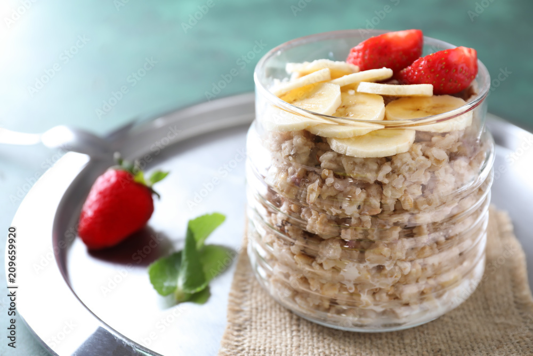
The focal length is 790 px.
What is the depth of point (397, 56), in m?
0.310
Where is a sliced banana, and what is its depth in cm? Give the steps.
Position in the image: (374, 143)
Edges: (332, 148), (414, 139)
Size in the image = sqrt((414 - 332)^2 + (148 - 139)^2) = 82 px
Real size ≈ 2.8 cm
Depth = focal length * real size / size in the image = 790 * 2.8 / 82 = 27.0 cm
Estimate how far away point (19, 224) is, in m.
0.364
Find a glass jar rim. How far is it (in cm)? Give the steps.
Position in the image: (345, 120)
Edges: (255, 67), (485, 96)
Size in the image = sqrt((485 - 255)^2 + (96 - 67)^2) = 232 px
Real size ≈ 8.6 cm
Depth = focal length * real size / size in the image = 790 * 8.6 / 232 = 29.3 cm
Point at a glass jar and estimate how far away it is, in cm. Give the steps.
Position in the image: (365, 207)
Edges: (255, 72), (453, 307)
Size in the image = sqrt((453 - 255)^2 + (307 - 72)^2) = 307 px
Real size ≈ 11.5 cm
Depth = focal length * real size / size in the image = 790 * 11.5 / 307 = 29.6 cm
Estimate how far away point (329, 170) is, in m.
0.277
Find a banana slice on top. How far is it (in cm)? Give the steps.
Position in the image: (429, 110)
Edges: (386, 108), (471, 116)
Size in the image = sqrt((471 - 386)^2 + (116 - 108)^2) = 85 px
Real size ≈ 3.2 cm
Depth = focal length * real size / size in the image = 790 * 3.2 / 85 = 29.7 cm
